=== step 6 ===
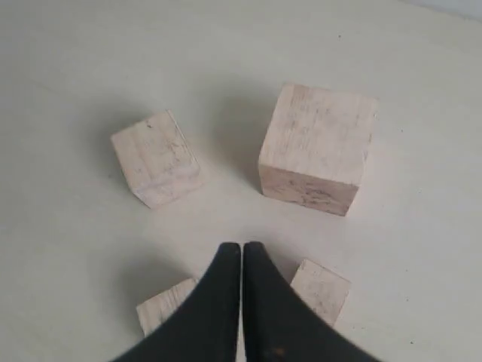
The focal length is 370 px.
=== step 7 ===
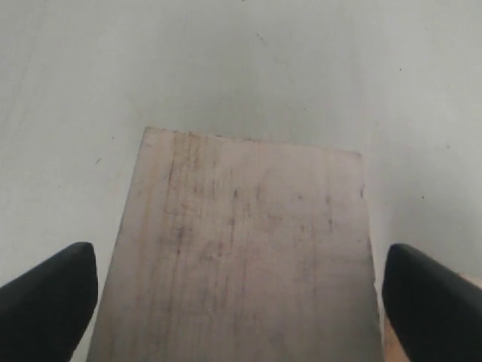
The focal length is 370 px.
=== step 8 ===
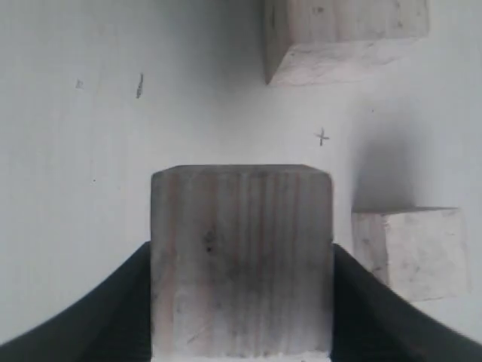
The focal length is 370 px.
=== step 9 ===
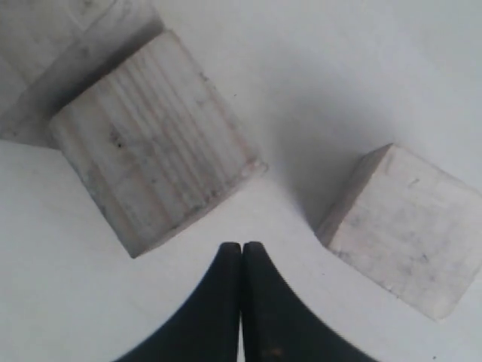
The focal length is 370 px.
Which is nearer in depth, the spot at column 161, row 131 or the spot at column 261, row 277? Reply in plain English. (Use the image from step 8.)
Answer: It's the spot at column 261, row 277.
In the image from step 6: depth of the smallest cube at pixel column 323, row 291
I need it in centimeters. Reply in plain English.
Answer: Around 27.5 centimetres.
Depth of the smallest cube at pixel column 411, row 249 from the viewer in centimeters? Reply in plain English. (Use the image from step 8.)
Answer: The smallest cube at pixel column 411, row 249 sits about 17.1 centimetres away.
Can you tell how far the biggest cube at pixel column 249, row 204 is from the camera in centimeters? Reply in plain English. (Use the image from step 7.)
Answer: 12.1 centimetres, roughly.
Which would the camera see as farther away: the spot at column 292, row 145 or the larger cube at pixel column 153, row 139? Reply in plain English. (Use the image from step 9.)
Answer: My answer is the spot at column 292, row 145.
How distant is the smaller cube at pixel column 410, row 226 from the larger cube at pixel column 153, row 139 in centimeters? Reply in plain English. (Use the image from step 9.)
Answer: ~8.0 centimetres
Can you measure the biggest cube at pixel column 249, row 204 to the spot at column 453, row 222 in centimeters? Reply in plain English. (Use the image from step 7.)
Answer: Around 15.3 centimetres, point to point.
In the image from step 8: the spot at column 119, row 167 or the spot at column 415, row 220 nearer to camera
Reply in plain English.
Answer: The spot at column 415, row 220 is nearer.
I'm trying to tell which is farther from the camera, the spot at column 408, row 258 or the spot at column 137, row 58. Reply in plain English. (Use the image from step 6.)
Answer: Probably the spot at column 137, row 58.
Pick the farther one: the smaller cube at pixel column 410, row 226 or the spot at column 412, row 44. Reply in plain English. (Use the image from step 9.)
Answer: The spot at column 412, row 44 is the more distant one.
